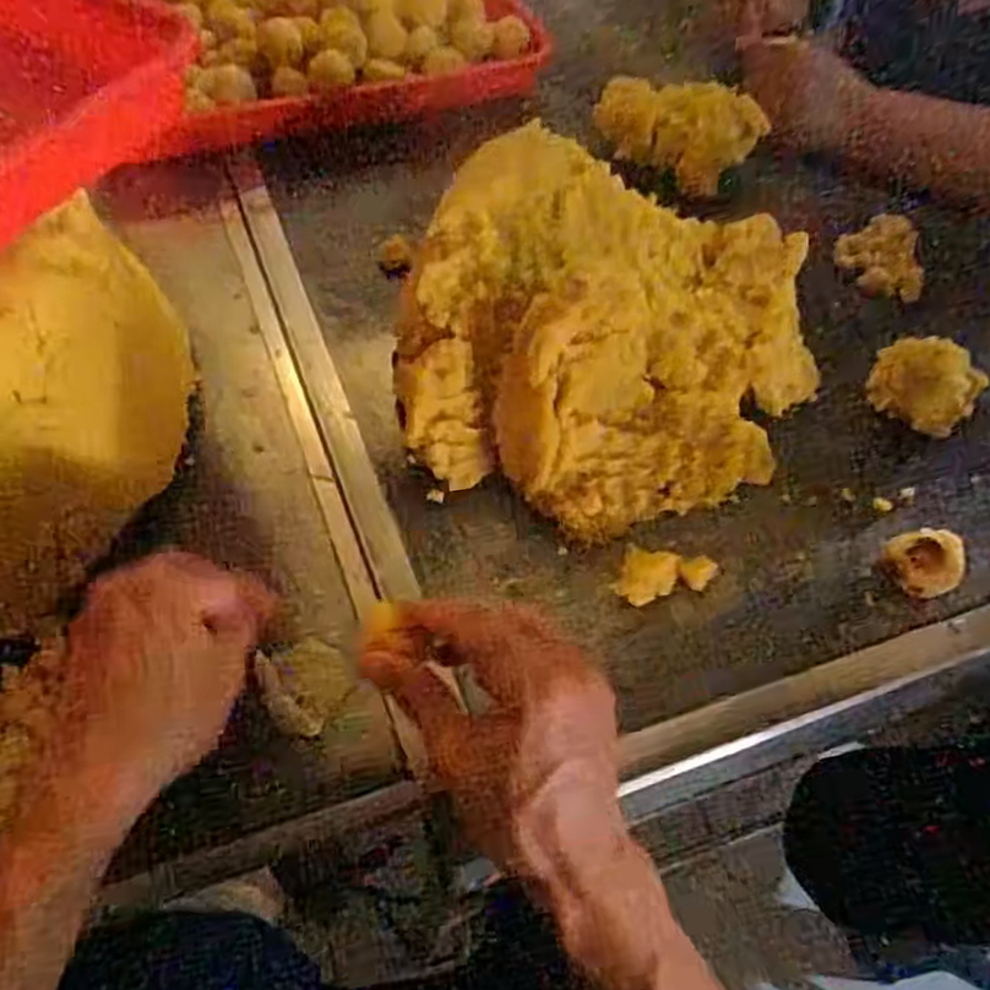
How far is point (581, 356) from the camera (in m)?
0.485
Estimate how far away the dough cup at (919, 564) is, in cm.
51.4
